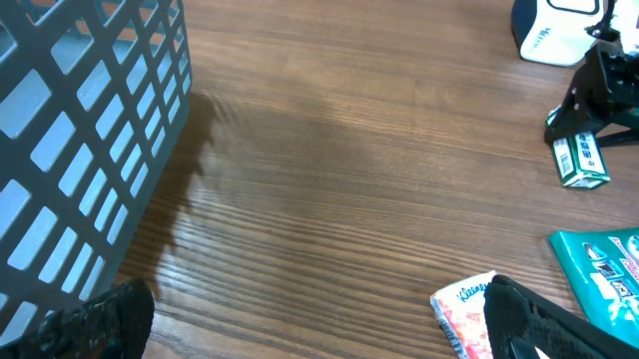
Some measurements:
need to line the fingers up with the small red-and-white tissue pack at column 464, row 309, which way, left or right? Right.
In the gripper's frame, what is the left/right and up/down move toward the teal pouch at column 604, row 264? 245 mm to the right; 115 mm down.
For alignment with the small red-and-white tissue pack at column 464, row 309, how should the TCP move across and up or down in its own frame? 105 mm to the right; 115 mm down.
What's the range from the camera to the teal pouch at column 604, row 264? 276 mm.
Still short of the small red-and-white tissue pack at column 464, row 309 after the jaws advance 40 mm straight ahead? Yes.
